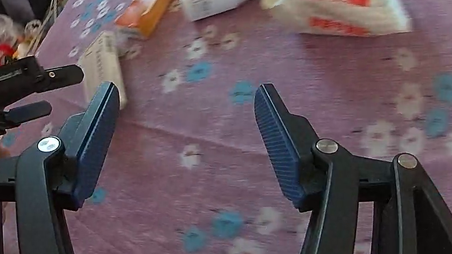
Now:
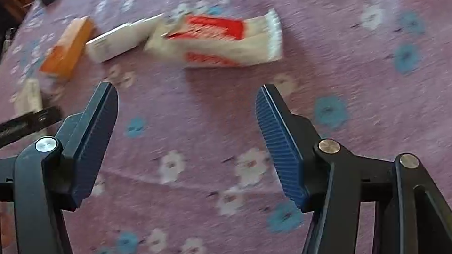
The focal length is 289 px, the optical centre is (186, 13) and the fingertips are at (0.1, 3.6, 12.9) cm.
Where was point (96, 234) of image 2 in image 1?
[184, 214]
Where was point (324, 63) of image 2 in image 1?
[441, 43]
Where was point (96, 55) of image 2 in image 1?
[191, 12]
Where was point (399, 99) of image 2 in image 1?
out of view
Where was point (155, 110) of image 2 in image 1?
[267, 75]
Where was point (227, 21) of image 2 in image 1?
out of view
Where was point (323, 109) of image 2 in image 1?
[443, 86]
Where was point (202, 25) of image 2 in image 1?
out of view
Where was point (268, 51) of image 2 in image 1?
[397, 23]
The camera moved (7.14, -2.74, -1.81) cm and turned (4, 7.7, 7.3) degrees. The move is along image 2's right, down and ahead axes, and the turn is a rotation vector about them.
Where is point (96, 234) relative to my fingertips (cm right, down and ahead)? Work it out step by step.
In image 1: (184, 214)
Lens distortion: too large to triangulate
Depth by eye ~ 18.1 cm
Right of the camera ~ -7.5 cm
Down from the camera ~ 18.6 cm
From the fingertips = (right, down, depth) - fingertips = (-7.5, 18.6, 18.1) - (0.1, 3.6, 12.9) = (-7.6, 15.0, 5.2) cm
Between the fingers? no
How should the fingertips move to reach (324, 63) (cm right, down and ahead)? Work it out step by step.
In image 1: (441, 43)
Lens distortion: too large to triangulate
Depth by eye ~ 20.0 cm
Right of the camera ~ 10.5 cm
Down from the camera ~ 3.8 cm
From the fingertips = (right, down, depth) - fingertips = (10.5, 3.8, 20.0) - (0.1, 3.6, 12.9) = (10.4, 0.2, 7.1) cm
Between the fingers? no
